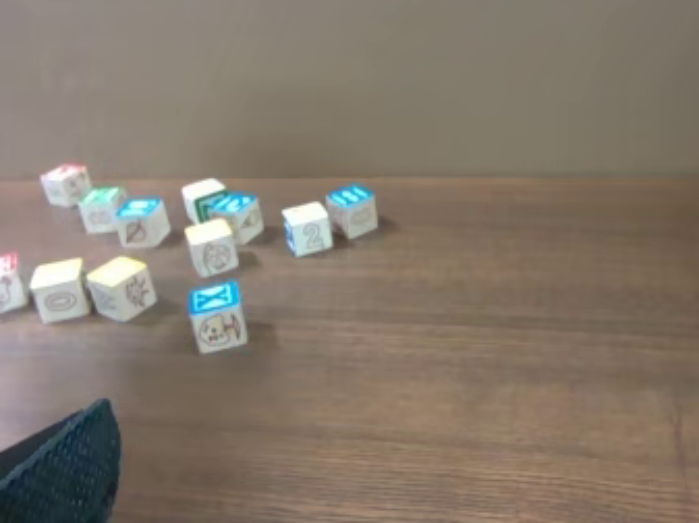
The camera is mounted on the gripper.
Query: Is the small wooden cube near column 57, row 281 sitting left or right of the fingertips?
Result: left
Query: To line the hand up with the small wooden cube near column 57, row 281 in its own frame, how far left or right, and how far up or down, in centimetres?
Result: 26.2 centimeters to the left and 16.6 centimeters down
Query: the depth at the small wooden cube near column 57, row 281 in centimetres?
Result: around 44.9 centimeters
